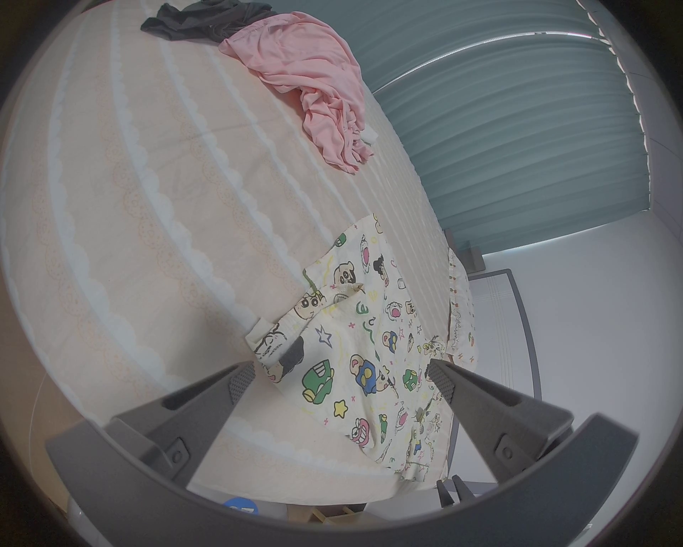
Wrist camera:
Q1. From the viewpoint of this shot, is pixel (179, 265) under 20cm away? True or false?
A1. True

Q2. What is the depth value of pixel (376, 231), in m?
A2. 0.339m

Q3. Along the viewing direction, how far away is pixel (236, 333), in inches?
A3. 5.4in

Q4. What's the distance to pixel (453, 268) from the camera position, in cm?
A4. 101.8cm

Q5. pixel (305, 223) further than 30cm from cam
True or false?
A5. False

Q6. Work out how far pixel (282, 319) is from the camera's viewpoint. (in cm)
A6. 16.7cm

